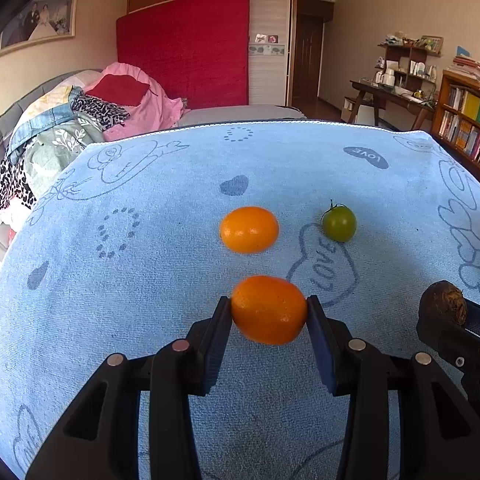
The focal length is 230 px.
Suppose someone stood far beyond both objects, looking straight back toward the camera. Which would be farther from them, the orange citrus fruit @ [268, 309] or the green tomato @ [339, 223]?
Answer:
the orange citrus fruit
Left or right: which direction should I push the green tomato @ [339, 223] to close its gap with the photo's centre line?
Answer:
left
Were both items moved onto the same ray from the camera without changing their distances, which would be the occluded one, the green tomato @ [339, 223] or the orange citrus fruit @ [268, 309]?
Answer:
the green tomato
